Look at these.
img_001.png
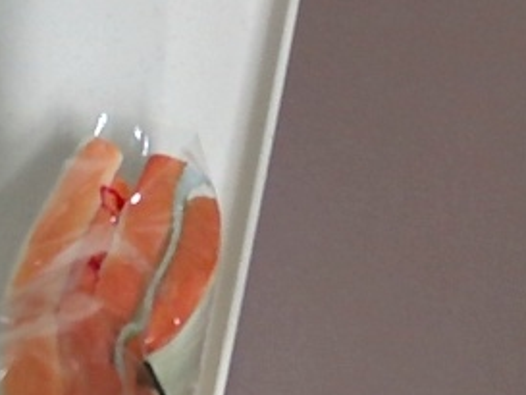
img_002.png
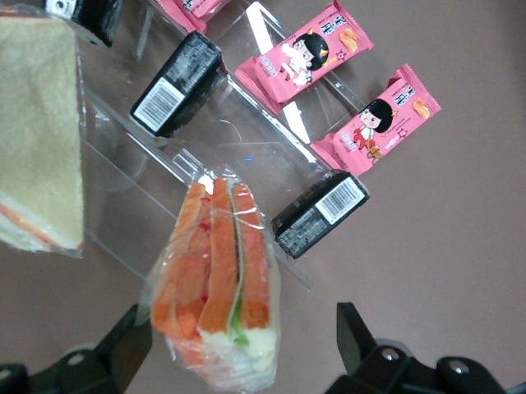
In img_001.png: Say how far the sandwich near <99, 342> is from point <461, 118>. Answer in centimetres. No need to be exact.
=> 17 cm
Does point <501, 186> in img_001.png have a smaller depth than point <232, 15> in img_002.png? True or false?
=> true
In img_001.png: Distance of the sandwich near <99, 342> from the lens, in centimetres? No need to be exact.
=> 15 cm
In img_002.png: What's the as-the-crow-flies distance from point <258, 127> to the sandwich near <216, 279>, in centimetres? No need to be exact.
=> 25 cm
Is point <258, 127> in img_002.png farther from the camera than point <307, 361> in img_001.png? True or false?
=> true
